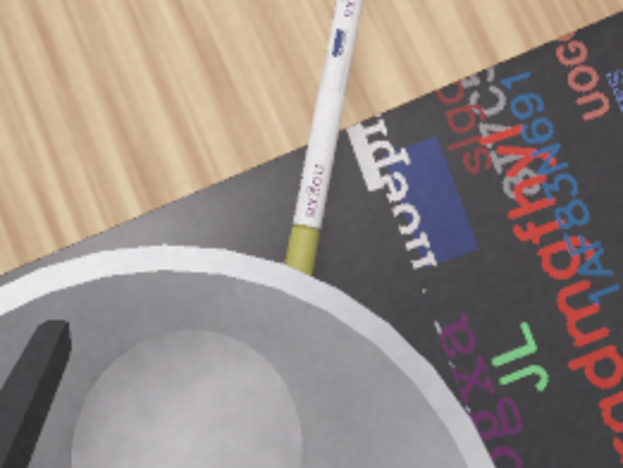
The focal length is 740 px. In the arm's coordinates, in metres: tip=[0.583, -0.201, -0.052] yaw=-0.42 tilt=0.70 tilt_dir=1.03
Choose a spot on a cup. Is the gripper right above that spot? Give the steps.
Cup: pixel (173, 440)
Going straight down, the gripper lands at: (358, 341)
Error right in the image ≈ -0.027 m
Error up in the image ≈ -0.031 m
Image right, in the arm's axes = (cos(yaw), sin(yaw)) = (cos(-0.42), sin(-0.42)) = (0.913, -0.408)
Image up, in the arm's axes = (-sin(yaw), cos(yaw)) = (0.408, 0.913)
Move = error right × image right + error up × image up = -0.027 × (0.913, -0.408) + (-0.031) × (0.408, 0.913) = (-0.037, -0.017) m
Target = tip + move = (0.583, -0.201) + (-0.037, -0.017) = (0.546, -0.218) m
Distance to move = √((-0.037)² + (-0.017)²) = 0.041 m
Lined up (within 0.02 m)? 0.041 ≥ 0.02, so no
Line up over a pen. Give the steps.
Pen: pixel (340, 51)
Going straight down, the gripper lands at: (358, 341)
Error right in the image ≈ 0.010 m, ignoring height (the point only appears left of the landing spot because of the viewpoint)
Error up in the image ≈ 0.068 m
Image right, in the arm's axes = (cos(yaw), sin(yaw)) = (cos(-0.42), sin(-0.42)) = (0.913, -0.408)
Image up, in the arm's axes = (-sin(yaw), cos(yaw)) = (0.408, 0.913)
Move = error right × image right + error up × image up = 0.010 × (0.913, -0.408) + 0.068 × (0.408, 0.913) = (0.037, 0.058) m
Target = tip + move = (0.583, -0.201) + (0.037, 0.058) = (0.620, -0.143) m
Distance to move = √(0.037² + 0.058²) = 0.069 m
Lined up to begin with (within 0.02 m)? 0.069 ≥ 0.02, so no
